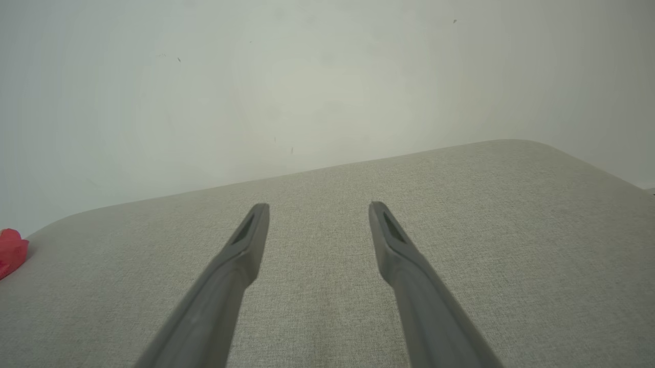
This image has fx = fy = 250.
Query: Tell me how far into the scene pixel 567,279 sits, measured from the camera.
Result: 19.0 cm
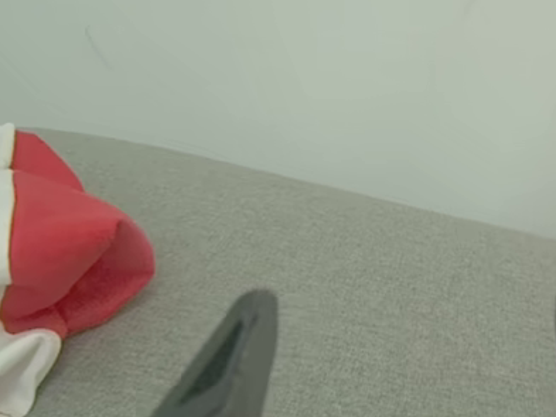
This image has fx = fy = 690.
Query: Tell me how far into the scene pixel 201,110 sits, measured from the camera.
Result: 66.0 cm
